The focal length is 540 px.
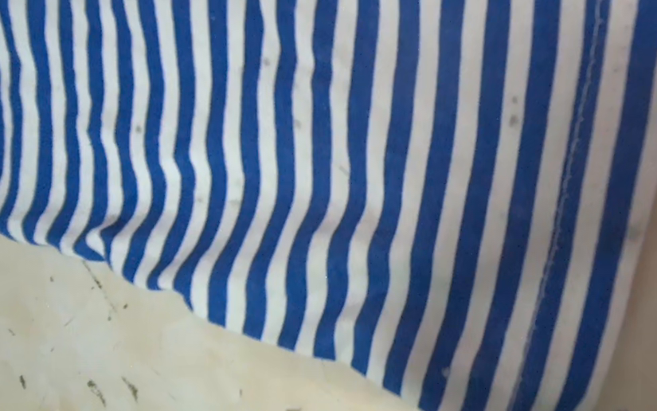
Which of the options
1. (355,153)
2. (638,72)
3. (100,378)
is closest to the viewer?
(638,72)

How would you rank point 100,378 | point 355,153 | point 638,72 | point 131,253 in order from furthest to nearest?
point 100,378 → point 131,253 → point 355,153 → point 638,72

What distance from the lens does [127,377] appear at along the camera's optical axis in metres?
0.18

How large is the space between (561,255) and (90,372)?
0.472 feet

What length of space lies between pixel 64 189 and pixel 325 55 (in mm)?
89

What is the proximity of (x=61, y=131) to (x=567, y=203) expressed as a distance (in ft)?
0.43

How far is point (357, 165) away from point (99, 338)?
0.330 ft

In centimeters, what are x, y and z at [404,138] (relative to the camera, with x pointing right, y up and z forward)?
(1.6, 1.3, 11.1)

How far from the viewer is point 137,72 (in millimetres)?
144

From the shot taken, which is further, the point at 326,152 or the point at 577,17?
the point at 326,152

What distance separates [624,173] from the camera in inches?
3.51

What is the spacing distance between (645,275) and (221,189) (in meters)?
0.10

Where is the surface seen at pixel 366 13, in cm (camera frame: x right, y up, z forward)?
(0.8, 3.7, 10.8)

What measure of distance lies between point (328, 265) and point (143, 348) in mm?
68

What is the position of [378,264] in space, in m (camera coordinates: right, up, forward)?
(0.012, -0.012, 0.122)

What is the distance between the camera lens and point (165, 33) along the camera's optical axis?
0.14 m

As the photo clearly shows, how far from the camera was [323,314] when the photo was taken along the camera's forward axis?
13.3 cm

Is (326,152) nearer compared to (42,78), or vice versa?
(326,152)

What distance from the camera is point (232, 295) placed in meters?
0.14

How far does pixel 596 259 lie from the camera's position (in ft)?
0.32

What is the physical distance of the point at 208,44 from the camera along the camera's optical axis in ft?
0.43

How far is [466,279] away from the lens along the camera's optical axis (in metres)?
0.11

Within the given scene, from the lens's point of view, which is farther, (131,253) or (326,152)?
(131,253)
